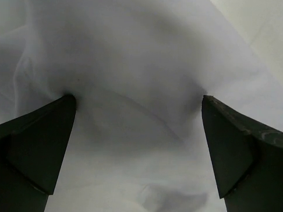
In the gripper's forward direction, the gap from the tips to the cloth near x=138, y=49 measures 1.7 centimeters.
